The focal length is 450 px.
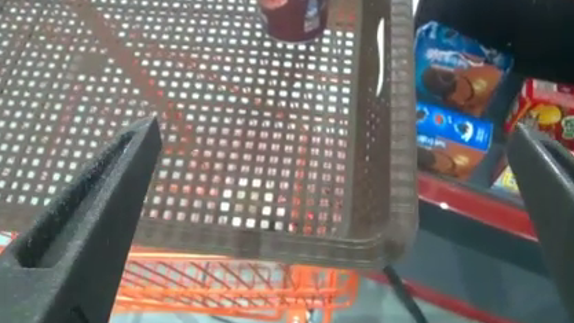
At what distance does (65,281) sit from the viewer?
78 mm

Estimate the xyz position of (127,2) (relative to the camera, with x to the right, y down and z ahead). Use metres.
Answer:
(-0.159, -0.160, 0.451)

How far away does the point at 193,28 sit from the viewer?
1.417 ft

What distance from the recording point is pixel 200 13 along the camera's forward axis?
441 mm

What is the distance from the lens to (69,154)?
37.1 centimetres

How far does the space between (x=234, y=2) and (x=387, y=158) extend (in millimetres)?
248

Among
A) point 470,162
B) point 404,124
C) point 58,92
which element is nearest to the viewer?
point 404,124

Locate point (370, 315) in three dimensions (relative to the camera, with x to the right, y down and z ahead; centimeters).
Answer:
(20.0, 36.6, 106.1)

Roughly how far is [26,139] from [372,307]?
35.02 inches

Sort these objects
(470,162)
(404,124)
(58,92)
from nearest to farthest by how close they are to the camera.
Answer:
(404,124), (58,92), (470,162)

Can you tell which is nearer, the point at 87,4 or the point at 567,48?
the point at 87,4

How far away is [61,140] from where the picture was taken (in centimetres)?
37.7

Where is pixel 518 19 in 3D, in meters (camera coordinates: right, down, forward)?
(0.339, -0.208, 0.648)

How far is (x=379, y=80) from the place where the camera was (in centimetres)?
34.8

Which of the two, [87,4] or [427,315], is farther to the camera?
[427,315]

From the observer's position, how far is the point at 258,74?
40.3 cm

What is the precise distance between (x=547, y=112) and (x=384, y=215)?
48.8 centimetres

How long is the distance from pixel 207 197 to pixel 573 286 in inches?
11.19

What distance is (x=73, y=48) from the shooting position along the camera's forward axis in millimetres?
423

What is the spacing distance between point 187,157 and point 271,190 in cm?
7.5

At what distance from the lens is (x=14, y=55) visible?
0.419 metres

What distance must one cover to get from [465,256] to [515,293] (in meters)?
0.133

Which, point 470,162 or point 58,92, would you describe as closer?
point 58,92
